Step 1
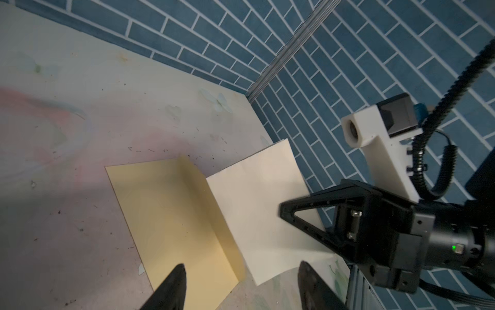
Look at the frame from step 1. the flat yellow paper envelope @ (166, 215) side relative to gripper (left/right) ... left
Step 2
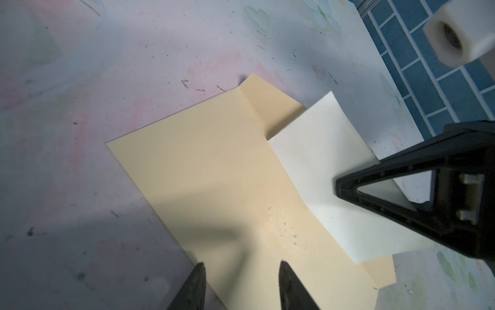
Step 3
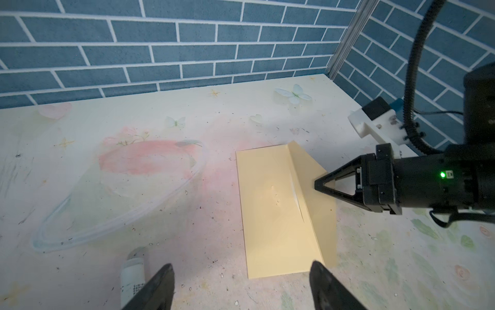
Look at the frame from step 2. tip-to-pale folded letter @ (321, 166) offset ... right by 69mm, up by 25mm, forward by 69mm
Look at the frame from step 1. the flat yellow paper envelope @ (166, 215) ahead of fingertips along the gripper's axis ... 139mm
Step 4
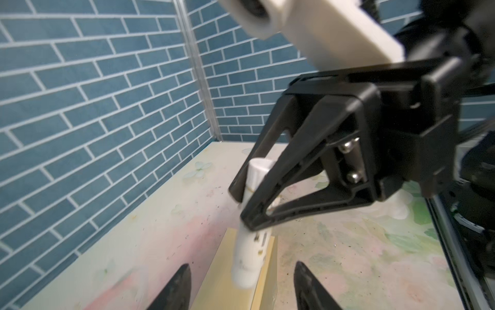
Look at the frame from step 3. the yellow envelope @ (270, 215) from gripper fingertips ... 216mm
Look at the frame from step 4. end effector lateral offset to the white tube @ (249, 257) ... right by 7mm
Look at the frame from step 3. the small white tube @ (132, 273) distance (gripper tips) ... 186mm
